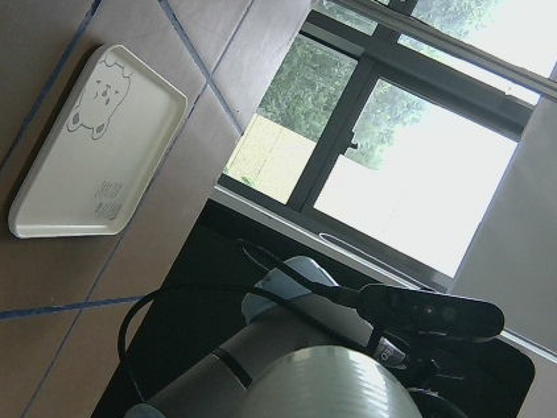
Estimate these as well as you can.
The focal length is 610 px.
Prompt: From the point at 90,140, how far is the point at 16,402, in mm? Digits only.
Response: 441

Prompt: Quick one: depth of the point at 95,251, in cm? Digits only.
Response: 92.9

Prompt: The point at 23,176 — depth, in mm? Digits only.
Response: 633

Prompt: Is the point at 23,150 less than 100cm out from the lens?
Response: yes

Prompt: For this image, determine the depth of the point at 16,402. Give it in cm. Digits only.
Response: 91.6

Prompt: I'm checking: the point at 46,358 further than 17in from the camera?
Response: yes

